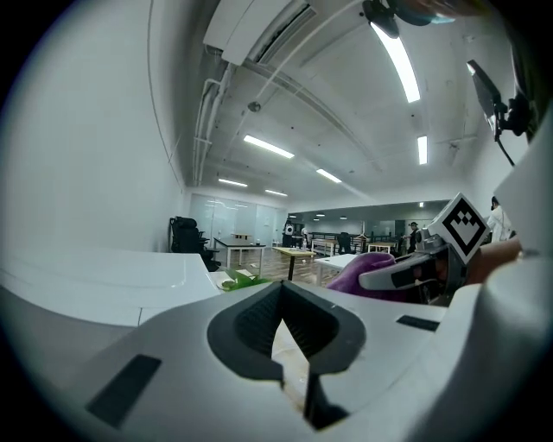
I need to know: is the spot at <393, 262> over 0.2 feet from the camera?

yes

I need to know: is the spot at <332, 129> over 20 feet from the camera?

no

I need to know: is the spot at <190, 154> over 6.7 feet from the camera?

yes

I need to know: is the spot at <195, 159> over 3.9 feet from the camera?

yes

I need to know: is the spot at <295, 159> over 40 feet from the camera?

no

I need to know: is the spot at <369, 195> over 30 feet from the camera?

no

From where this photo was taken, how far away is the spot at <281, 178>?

roughly 20.5 feet

